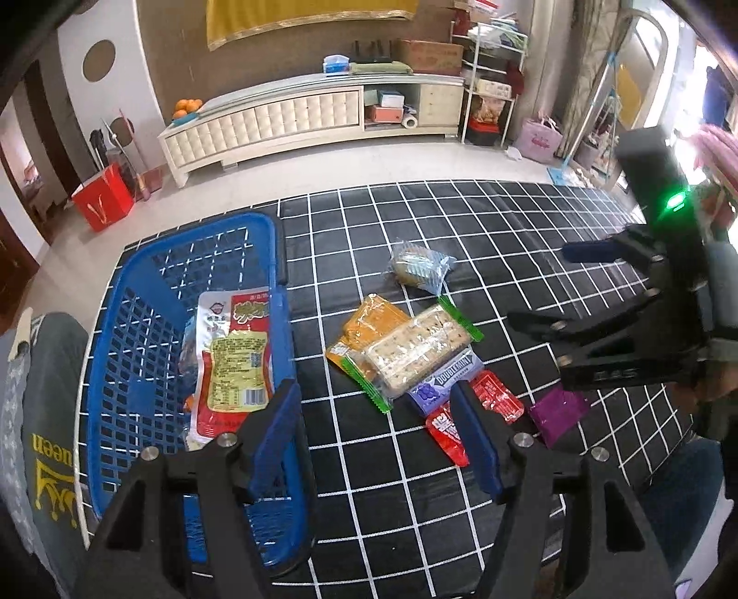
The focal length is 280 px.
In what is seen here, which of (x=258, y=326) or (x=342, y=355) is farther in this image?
(x=342, y=355)

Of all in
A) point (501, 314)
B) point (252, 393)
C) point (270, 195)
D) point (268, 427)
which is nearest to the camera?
point (268, 427)

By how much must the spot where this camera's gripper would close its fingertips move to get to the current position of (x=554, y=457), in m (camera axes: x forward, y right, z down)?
(-0.070, 0.053, 0.008)

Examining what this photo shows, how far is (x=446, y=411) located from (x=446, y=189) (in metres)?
0.368

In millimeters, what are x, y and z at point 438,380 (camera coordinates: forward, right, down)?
(253, 61, 67)

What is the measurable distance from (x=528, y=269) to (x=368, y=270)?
0.734ft

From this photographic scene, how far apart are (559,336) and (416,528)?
0.659ft

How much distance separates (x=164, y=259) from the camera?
0.223m

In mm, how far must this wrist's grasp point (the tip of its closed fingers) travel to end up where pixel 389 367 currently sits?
137

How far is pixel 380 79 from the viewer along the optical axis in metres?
1.088

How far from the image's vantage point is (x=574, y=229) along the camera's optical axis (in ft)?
1.341

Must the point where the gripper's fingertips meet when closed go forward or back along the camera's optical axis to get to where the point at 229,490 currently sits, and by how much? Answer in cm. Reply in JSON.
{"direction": "back", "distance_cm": 7.9}

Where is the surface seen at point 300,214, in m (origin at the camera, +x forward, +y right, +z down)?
(0.411, -0.113, -0.145)

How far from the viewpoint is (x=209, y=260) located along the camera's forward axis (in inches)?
10.46

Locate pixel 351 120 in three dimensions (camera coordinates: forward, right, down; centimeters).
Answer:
(128.3, -11.5, -101.4)

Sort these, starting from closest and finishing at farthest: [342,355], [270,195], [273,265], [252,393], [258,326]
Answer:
[273,265] < [252,393] < [258,326] < [342,355] < [270,195]

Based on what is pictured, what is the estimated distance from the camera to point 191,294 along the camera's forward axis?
0.937ft

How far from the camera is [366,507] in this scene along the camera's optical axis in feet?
0.672

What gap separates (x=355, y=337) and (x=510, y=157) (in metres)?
1.669

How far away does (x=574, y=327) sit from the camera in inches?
4.82

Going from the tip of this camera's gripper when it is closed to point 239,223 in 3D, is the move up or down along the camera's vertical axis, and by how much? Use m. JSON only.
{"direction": "up", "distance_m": 0.109}

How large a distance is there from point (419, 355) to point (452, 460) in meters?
0.108

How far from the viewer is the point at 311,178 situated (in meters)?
1.225

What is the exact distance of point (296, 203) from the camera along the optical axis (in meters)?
0.427

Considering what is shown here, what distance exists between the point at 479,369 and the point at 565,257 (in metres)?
0.135

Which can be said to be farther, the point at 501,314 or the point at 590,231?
the point at 590,231
